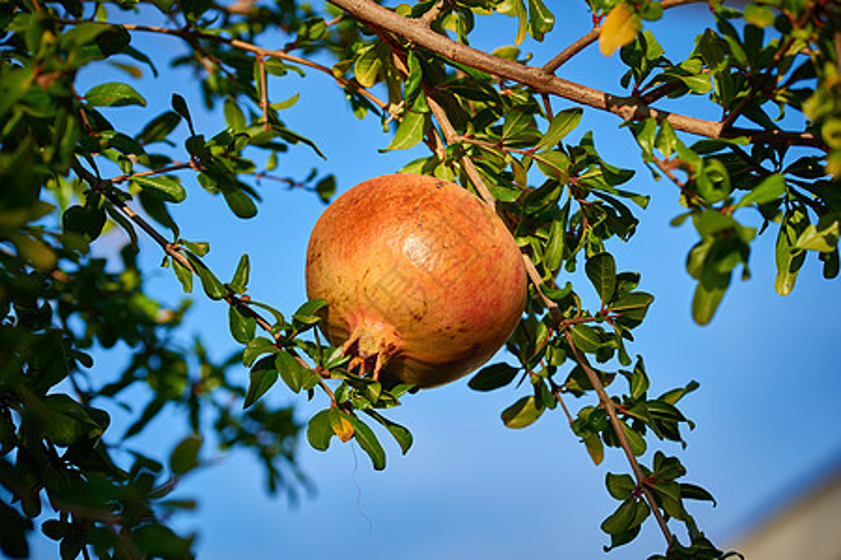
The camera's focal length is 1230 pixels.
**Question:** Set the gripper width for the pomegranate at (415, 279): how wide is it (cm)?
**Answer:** About 8.5 centimetres.

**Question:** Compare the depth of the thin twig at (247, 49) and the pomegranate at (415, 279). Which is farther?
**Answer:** Farther: the thin twig

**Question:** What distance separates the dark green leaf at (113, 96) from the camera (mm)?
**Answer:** It's roughly 510 millimetres from the lens.

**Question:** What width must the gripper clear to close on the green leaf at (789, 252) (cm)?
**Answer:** It measures about 1.2 centimetres.

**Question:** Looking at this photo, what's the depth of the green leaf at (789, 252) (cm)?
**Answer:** About 50.1 centimetres.

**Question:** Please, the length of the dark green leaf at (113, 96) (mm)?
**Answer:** around 25 millimetres

